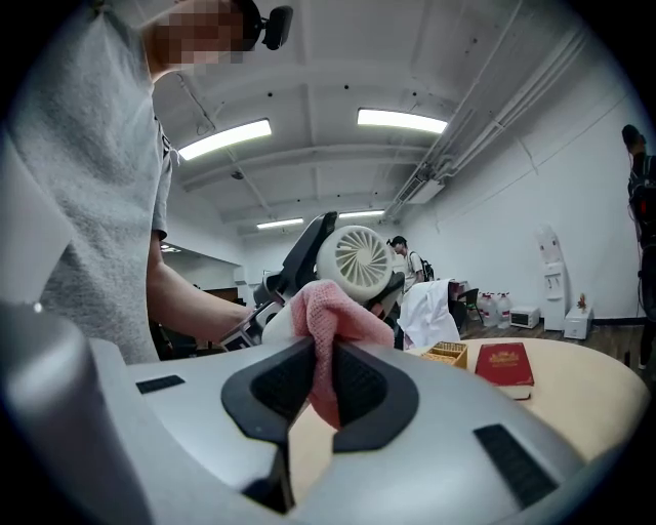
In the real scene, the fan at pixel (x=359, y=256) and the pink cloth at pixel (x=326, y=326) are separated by 0.06 m, point to point.
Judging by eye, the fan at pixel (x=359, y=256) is 0.13 m from the camera.
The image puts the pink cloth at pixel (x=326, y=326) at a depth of 0.10 m.
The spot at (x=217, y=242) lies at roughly 3.66 m from the camera.
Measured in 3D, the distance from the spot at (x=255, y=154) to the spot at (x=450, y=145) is 3.59 m.
